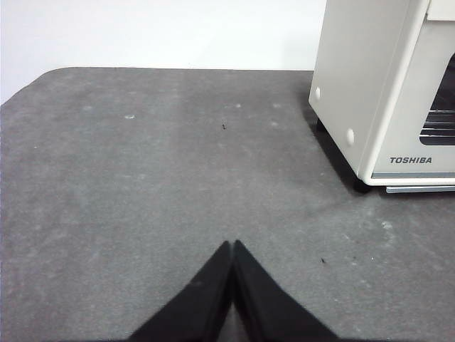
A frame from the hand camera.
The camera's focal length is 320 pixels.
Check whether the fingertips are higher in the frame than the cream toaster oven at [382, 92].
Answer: No
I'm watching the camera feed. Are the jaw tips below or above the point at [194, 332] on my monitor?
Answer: Above
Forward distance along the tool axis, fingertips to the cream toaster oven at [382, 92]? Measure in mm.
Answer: About 177 millimeters
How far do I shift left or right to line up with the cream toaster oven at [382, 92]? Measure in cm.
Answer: Right by 12.6 centimeters
